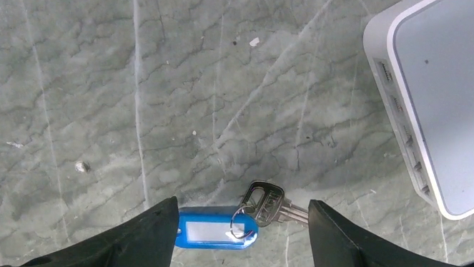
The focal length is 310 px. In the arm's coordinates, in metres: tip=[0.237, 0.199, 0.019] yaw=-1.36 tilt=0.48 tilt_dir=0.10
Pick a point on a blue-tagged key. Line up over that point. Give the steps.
Blue-tagged key: at (215, 228)
Where the gripper would land: (243, 195)
Offset right in the image ~ -0.015 m
Offset up in the image ~ -0.017 m
Image right, in the arm's axes = (cos(yaw), sin(yaw)) = (cos(-1.36), sin(-1.36)) = (0.209, -0.978)
Image up, in the arm's axes = (-sin(yaw), cos(yaw)) = (0.978, 0.209)
Move = offset right * image right + offset up * image up = -0.015 * (0.209, -0.978) + (-0.017) * (0.978, 0.209) = (-0.020, 0.011) m
Goal = tip + move = (0.237, 0.199) + (-0.020, 0.011) = (0.217, 0.210) m
Distance to move = sqrt((-0.020)**2 + 0.011**2) = 0.023 m
Lined up before moving (within 0.02 m)? 0.023 >= 0.02, so no
